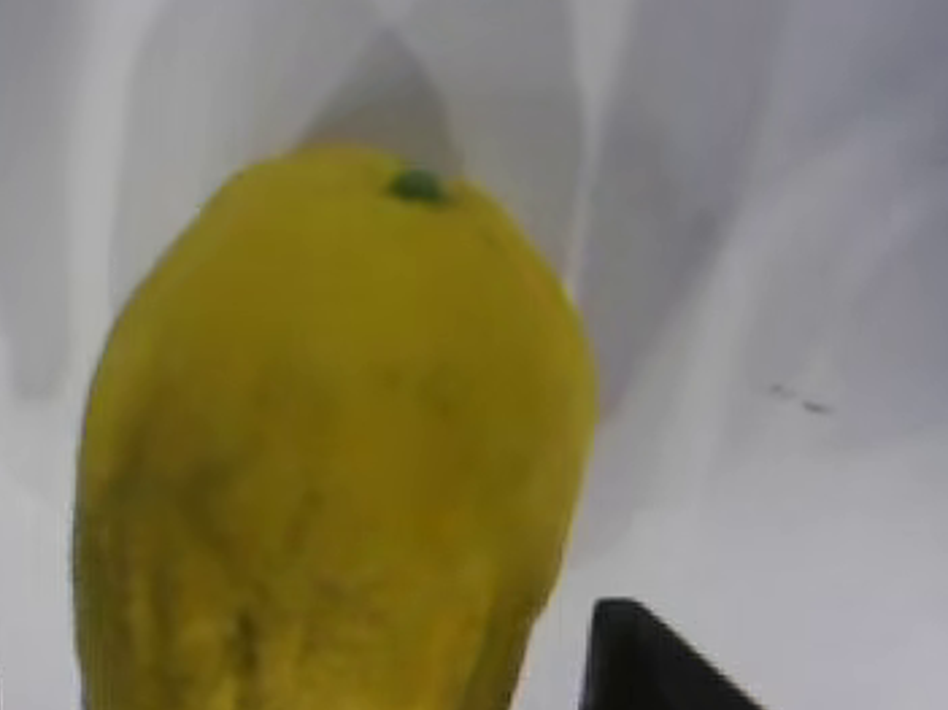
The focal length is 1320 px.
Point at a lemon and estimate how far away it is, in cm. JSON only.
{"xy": [325, 508], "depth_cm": 9.9}
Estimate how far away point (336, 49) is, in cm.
12.7
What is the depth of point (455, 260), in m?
0.102
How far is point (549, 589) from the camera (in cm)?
11.3
